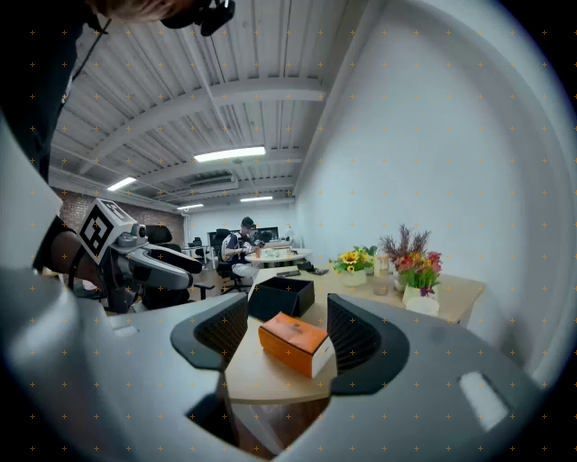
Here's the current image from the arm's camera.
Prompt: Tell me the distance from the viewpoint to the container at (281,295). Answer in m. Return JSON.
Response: {"answer_m": 0.45}

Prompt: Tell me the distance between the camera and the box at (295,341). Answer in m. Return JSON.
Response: {"answer_m": 0.23}

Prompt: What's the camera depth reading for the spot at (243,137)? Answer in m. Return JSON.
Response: {"answer_m": 2.41}

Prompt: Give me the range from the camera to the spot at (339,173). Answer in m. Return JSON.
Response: {"answer_m": 1.65}

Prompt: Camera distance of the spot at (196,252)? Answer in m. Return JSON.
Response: {"answer_m": 4.86}

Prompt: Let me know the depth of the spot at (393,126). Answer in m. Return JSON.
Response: {"answer_m": 0.68}

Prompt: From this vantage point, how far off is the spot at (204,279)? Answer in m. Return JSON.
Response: {"answer_m": 3.21}

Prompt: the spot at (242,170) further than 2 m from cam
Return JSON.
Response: {"answer": true}

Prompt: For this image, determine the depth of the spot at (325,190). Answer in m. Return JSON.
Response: {"answer_m": 2.24}

